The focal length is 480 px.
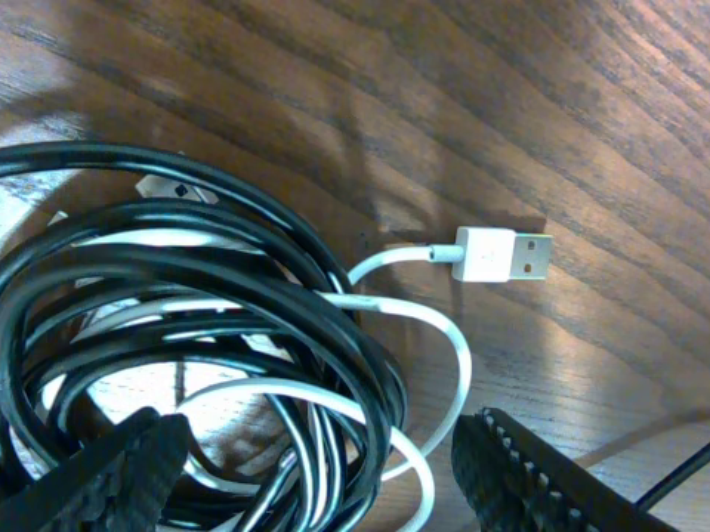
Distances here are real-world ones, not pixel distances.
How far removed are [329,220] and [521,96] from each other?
5.3 cm

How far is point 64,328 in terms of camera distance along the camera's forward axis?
3.98 inches

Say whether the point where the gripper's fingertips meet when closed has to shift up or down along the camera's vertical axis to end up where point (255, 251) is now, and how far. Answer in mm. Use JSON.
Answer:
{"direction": "up", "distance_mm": 37}

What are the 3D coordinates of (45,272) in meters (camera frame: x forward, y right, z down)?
(0.081, -0.055, 0.001)

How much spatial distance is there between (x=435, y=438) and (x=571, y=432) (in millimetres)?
56

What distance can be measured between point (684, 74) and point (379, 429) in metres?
0.114

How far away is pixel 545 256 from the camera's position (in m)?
0.132

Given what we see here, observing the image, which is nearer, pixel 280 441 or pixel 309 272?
pixel 309 272

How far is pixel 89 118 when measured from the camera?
88mm

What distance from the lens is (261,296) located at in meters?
0.093

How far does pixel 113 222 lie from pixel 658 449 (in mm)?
213

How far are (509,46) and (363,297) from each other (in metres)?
0.064

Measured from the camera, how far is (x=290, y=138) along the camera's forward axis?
101 mm

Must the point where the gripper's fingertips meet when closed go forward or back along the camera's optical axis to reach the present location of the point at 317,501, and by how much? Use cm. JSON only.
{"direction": "forward", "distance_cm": 2.5}

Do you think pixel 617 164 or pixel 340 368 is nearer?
pixel 340 368

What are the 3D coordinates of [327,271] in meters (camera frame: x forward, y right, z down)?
(0.107, -0.006, 0.001)

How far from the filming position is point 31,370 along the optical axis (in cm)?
9.4

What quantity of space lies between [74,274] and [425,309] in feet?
0.257

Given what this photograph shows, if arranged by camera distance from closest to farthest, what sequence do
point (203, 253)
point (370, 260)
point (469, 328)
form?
point (203, 253) → point (370, 260) → point (469, 328)

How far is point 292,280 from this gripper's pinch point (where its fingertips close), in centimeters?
3.4

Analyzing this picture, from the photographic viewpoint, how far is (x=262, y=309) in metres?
0.094

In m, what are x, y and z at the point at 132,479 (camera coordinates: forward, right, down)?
(0.075, -0.036, 0.035)

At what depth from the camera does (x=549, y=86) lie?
11.4 centimetres

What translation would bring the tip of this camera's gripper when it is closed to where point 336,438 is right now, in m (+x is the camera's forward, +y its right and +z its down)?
(0.020, 0.003, 0.007)

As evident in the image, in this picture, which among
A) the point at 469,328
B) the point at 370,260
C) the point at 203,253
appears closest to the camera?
the point at 203,253

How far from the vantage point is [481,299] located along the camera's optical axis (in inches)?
5.34
